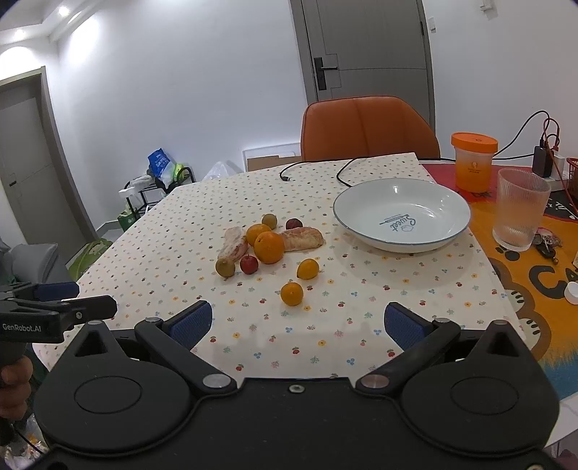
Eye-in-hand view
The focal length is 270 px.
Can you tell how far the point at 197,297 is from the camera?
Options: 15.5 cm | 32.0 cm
32.0 cm
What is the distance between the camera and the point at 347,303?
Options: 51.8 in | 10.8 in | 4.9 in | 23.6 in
10.8 in
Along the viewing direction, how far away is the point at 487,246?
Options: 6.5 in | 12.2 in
12.2 in
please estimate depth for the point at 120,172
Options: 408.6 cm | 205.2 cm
205.2 cm
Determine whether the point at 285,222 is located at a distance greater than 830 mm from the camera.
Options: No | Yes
No
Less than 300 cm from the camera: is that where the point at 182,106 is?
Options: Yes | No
Yes
